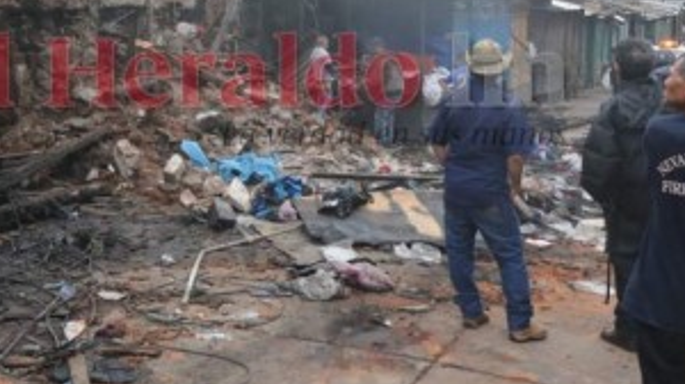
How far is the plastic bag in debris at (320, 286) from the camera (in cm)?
594.9
